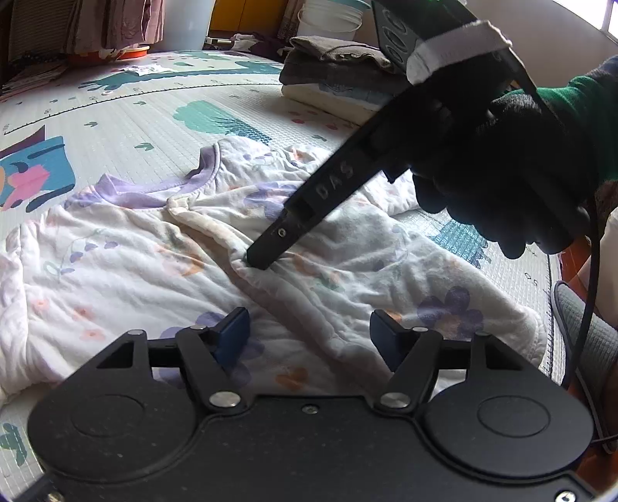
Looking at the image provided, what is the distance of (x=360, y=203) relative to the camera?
24.3cm

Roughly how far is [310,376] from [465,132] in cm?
14.5

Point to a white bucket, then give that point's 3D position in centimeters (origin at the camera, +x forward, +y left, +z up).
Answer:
[327,17], at (102.9, -8.8, 111.7)

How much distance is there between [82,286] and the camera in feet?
0.427

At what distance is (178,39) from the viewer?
89.2 centimetres

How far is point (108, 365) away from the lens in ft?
0.227

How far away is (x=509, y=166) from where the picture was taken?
10.3 centimetres

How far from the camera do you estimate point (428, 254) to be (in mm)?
208

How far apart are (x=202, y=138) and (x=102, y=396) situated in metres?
0.358

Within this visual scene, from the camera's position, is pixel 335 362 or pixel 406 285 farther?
pixel 406 285

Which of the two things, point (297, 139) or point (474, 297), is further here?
point (297, 139)

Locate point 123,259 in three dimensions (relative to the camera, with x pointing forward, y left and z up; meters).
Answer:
(0.157, 0.123, -0.007)

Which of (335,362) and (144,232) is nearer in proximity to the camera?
(335,362)

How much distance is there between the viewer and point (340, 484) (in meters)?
0.036

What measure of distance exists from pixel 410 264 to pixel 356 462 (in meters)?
0.179

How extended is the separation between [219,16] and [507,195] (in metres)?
1.765

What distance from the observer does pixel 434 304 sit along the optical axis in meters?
0.188

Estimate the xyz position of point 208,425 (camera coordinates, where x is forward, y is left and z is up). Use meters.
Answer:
(0.050, 0.022, -0.039)
